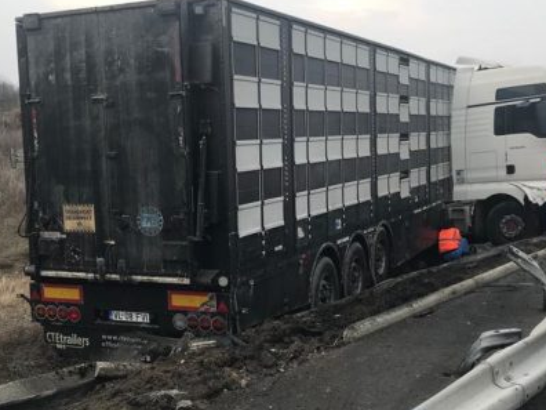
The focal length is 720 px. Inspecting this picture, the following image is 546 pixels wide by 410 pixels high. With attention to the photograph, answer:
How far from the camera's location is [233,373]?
192 inches

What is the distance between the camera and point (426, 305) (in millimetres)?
6727

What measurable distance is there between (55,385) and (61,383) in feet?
0.19

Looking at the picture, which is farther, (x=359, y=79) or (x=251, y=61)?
(x=359, y=79)

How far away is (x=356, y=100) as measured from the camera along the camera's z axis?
8.64 m

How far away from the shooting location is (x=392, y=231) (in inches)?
397

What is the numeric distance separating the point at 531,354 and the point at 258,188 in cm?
272

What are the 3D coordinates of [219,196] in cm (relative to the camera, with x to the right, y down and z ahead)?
(-43, -7, 590)

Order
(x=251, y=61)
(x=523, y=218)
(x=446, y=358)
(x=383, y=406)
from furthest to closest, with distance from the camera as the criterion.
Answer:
(x=523, y=218), (x=251, y=61), (x=446, y=358), (x=383, y=406)

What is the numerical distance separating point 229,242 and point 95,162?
140 centimetres

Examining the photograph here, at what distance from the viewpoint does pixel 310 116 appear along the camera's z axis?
7343 millimetres

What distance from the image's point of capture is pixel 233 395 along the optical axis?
458cm

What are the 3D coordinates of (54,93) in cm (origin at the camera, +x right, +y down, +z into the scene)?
(-192, -98, 633)

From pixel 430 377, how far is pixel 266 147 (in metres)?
2.56

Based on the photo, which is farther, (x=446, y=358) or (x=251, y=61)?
(x=251, y=61)

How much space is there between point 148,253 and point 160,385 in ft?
5.33

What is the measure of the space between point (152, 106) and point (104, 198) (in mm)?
936

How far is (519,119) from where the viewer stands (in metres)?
12.4

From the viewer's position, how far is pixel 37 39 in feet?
20.8

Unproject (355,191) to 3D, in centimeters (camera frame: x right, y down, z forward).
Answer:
(97, -16, 860)

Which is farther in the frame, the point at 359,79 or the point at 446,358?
the point at 359,79

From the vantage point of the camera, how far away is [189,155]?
19.1ft

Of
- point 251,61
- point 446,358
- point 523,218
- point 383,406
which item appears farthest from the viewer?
point 523,218
